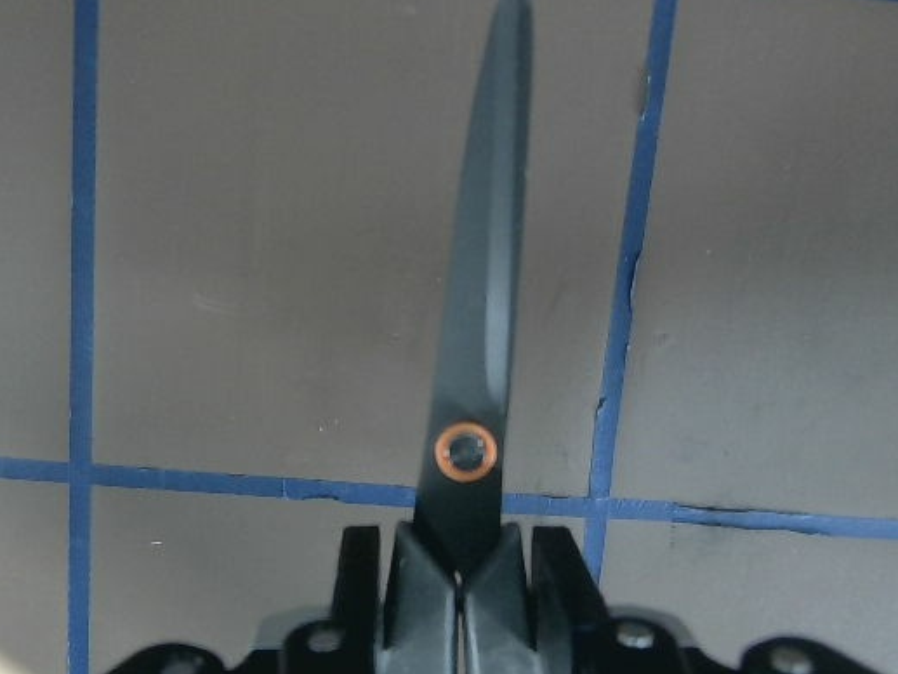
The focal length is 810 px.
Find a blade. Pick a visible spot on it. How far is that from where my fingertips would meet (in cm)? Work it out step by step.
Where the fingertips would meet: pixel (459, 570), depth ~ 15.9 cm
Blade: pixel (462, 462), depth ~ 14.0 cm
Ahead = object depth - fingertip depth = 14.0 - 15.9 = -1.9 cm
Right of the fingertips ~ -0.1 cm
Down from the fingertips ~ -2.3 cm
Distance = sqrt(ahead**2 + right**2 + down**2) = sqrt((-1.9)**2 + (-0.1)**2 + (-2.3)**2) = 3.0 cm
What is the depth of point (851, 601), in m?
0.398
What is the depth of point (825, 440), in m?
0.381
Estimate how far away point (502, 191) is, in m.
0.136
